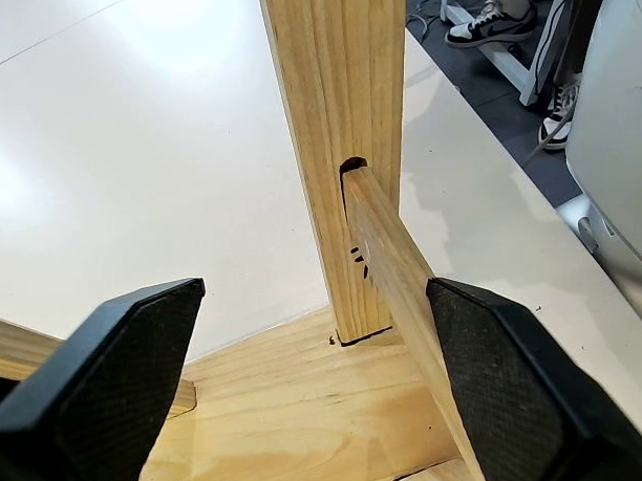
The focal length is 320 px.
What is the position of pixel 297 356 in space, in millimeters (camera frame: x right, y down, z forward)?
(-16, 77, 204)

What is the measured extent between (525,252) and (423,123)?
137 millimetres

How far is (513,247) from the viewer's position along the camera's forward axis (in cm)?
21.4

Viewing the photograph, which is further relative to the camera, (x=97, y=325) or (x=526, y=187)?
(x=526, y=187)

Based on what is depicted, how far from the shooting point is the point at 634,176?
0.151 meters

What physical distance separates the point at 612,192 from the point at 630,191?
0.039ft

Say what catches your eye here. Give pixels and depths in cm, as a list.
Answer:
- crossbar [391, 260]: 10.0 cm
- leg [334, 145]: 11.0 cm

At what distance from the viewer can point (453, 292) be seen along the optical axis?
8.0cm

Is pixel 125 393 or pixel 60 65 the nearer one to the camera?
pixel 125 393

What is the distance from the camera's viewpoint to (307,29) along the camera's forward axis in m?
0.088

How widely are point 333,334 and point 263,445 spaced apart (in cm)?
7.7

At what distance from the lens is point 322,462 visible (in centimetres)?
17.2

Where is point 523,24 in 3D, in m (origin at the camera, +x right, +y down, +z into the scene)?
(0.681, -0.723, 1.113)

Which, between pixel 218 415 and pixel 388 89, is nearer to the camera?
pixel 388 89

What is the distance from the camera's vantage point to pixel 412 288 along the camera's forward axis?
95 mm

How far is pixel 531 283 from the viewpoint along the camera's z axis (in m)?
0.202

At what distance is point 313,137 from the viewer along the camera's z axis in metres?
0.107

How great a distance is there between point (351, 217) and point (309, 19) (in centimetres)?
6.2
